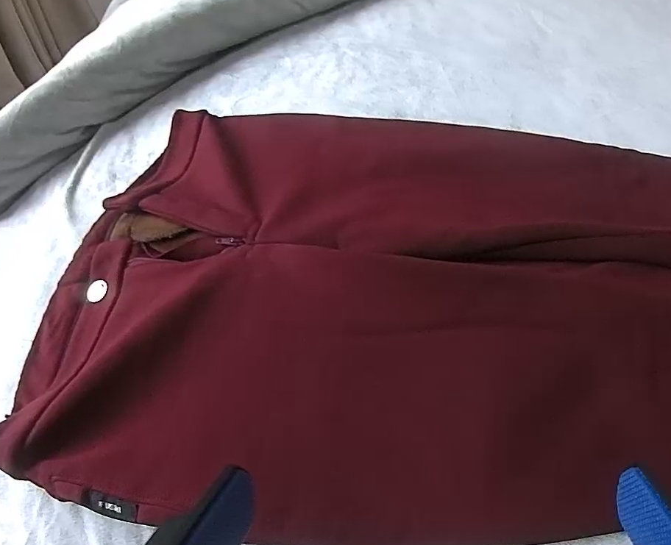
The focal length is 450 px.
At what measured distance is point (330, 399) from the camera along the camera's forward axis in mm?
237

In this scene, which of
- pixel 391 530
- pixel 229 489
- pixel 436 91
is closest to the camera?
pixel 229 489

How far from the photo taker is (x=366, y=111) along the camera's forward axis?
43.3 cm

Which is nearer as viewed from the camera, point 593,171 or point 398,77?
point 593,171

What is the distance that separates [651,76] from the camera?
0.42m

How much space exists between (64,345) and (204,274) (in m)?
0.13

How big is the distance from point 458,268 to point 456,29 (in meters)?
0.47

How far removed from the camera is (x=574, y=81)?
0.43 metres

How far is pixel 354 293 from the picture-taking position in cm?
27.0

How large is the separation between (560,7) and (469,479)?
74.0 centimetres

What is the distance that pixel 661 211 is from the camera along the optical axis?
271 millimetres

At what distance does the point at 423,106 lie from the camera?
0.42 meters

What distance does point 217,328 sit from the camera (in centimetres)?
27.7

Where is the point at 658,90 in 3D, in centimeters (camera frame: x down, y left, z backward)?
(-22.9, -35.5, -39.9)

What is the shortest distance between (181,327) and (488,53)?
473 millimetres

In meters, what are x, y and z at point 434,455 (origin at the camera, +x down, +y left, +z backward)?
(0.091, -0.047, -0.209)

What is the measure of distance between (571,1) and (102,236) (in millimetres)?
778

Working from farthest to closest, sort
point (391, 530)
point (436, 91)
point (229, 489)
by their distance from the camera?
1. point (436, 91)
2. point (391, 530)
3. point (229, 489)

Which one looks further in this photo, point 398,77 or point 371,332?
point 398,77

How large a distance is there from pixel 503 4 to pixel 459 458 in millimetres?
711

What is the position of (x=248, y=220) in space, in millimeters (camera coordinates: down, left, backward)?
(-40, 66, -339)

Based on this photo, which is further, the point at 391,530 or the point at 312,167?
the point at 312,167

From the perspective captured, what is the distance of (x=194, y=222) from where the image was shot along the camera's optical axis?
346mm
